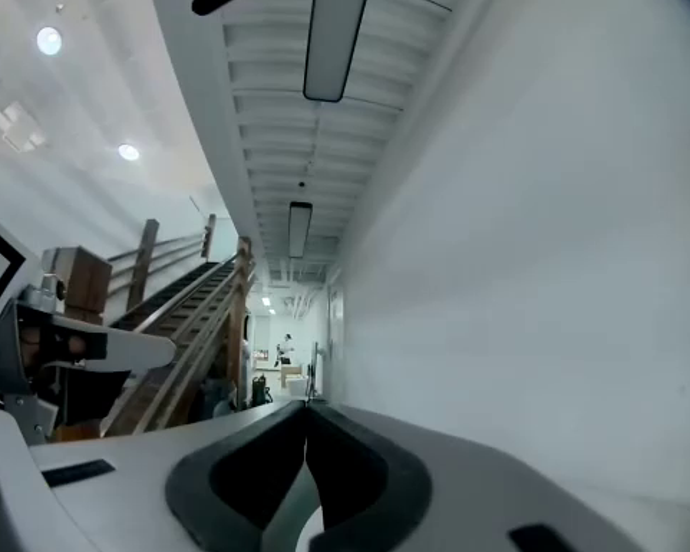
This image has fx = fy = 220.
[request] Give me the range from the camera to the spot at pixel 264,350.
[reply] Approximately 426.0 cm.
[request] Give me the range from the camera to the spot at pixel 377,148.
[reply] Approximately 173.4 cm.
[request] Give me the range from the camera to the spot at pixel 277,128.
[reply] Approximately 146.8 cm.
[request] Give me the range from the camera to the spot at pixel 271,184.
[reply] Approximately 207.5 cm.
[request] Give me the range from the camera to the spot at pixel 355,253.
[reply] Approximately 247.7 cm.
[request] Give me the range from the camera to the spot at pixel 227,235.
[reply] Approximately 486.1 cm.
